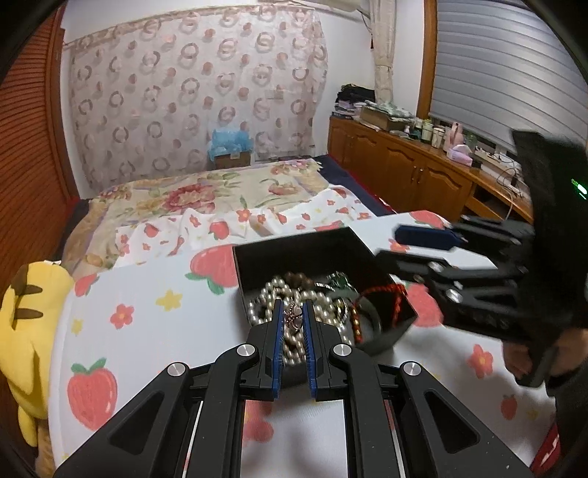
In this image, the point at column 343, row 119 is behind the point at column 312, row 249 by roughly 156 centimetres.
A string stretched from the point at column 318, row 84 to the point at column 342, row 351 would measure 224 centimetres.
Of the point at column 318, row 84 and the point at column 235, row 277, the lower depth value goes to the point at column 235, row 277.
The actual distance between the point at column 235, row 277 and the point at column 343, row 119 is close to 205 centimetres.
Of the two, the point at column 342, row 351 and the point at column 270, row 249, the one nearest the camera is the point at column 342, row 351.
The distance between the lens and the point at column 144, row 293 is 22 centimetres.
